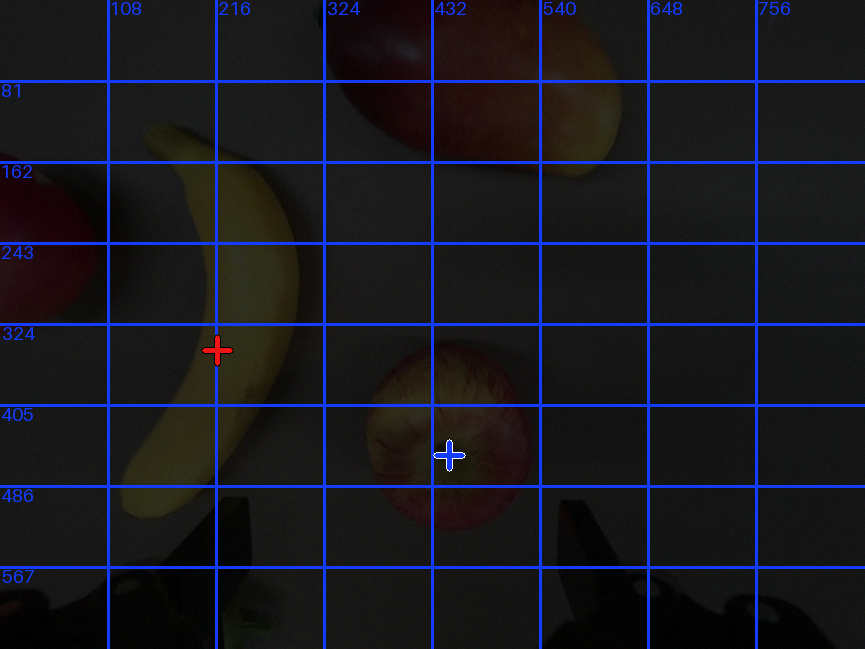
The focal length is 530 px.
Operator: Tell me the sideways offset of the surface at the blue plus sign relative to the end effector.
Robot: 15 mm to the right
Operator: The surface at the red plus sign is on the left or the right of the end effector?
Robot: left
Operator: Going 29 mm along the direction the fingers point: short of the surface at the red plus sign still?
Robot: yes
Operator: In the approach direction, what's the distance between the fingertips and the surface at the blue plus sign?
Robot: 42 mm
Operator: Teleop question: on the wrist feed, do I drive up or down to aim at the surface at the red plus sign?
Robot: up
